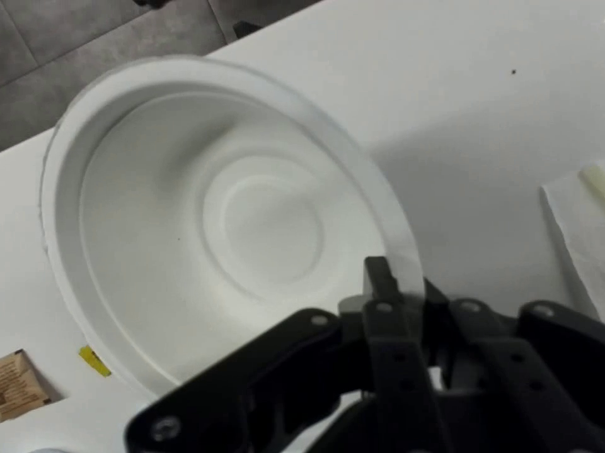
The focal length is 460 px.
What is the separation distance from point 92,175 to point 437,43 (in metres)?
0.20

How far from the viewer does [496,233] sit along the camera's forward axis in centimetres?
29.8

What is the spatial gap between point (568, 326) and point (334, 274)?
0.10 metres

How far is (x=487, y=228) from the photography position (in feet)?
0.97

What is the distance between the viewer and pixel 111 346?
204 mm

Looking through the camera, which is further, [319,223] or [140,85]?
[319,223]

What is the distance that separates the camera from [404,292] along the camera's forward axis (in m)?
0.14

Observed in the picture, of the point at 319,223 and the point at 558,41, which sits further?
the point at 558,41

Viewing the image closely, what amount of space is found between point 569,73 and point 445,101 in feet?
0.23

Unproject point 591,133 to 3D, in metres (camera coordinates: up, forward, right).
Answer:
(0.055, 0.270, 0.170)

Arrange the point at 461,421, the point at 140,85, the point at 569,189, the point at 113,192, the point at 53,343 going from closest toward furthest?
the point at 461,421 → the point at 140,85 → the point at 113,192 → the point at 569,189 → the point at 53,343

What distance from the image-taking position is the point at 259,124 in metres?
0.18

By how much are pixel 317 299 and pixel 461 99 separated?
15.0 cm

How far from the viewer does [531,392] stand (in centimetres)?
8.8

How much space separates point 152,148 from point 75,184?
33 millimetres

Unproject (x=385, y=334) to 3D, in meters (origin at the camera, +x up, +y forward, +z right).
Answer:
(-0.026, 0.112, 0.020)

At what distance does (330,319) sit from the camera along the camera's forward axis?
0.398 feet

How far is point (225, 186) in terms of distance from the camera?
20.8 centimetres

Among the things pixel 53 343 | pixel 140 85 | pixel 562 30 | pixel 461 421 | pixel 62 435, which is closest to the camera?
pixel 461 421

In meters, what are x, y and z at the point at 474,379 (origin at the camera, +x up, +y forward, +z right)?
(-0.033, 0.098, 0.037)

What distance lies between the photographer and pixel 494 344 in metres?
0.10

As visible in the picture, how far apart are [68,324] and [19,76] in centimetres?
103.2

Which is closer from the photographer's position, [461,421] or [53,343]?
[461,421]
